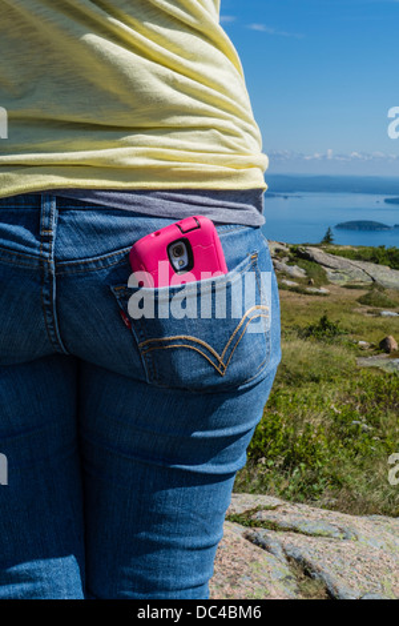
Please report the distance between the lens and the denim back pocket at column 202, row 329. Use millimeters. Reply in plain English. The denim back pocket at column 202, row 329 sits about 762 mm away.
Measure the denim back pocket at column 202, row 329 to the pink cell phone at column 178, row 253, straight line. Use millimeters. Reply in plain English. Looks like 70 mm.
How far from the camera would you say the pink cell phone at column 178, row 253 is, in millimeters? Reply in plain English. Depth: 763 mm.
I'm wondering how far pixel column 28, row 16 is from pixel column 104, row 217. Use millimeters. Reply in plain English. Approximately 183 mm.
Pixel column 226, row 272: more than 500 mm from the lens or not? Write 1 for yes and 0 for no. 1
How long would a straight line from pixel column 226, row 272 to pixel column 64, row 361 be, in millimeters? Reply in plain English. About 188 mm, straight-line.
